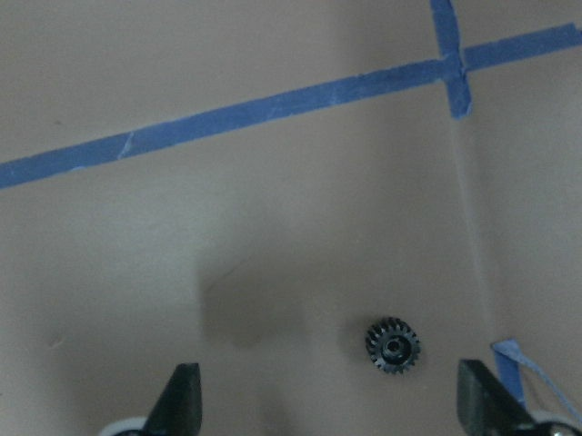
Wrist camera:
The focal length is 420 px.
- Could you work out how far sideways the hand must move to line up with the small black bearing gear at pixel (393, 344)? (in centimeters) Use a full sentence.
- In the left-right direction, the small black bearing gear at pixel (393, 344) is displaced from the claw by 3.0 centimeters right.
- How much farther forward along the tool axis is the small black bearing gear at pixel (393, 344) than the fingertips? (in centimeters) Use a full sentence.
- The axial distance from the jaws to the small black bearing gear at pixel (393, 344) is 2.1 centimeters.
